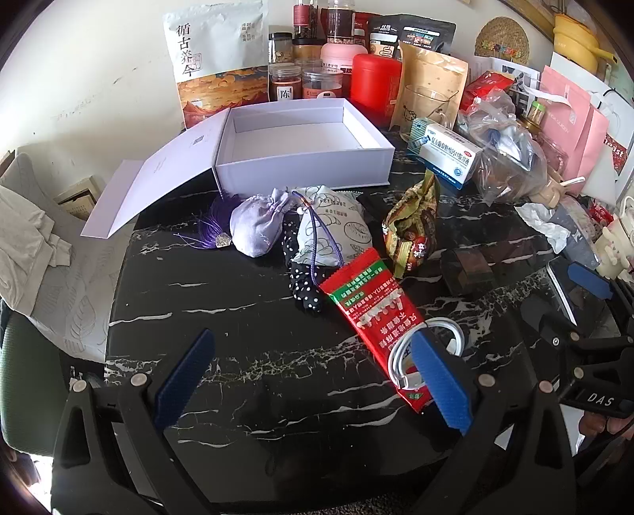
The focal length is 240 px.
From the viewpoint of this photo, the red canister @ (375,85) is 0.37 meters away.
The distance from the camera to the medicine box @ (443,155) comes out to 0.32 meters.
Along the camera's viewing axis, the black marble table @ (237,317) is 0.21 meters out.
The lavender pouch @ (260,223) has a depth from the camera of 0.22 meters.
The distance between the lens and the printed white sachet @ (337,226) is 0.21 meters.
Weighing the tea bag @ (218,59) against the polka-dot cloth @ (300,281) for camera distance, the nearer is the polka-dot cloth.
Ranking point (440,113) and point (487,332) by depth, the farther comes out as point (440,113).
